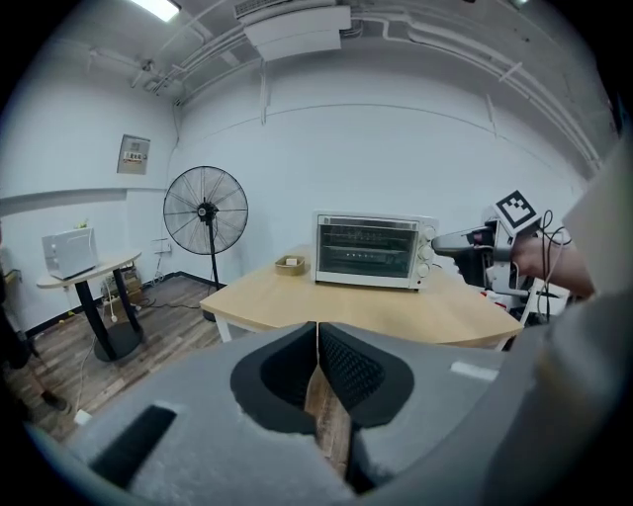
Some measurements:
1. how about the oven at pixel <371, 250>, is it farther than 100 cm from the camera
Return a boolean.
false
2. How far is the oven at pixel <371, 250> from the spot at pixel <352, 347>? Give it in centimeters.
47.0
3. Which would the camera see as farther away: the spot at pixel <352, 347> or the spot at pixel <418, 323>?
spot at pixel <418, 323>
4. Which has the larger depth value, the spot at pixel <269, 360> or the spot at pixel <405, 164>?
spot at pixel <405, 164>
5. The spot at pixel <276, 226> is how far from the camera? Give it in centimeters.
147.8
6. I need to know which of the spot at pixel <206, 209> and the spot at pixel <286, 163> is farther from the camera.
spot at pixel <286, 163>
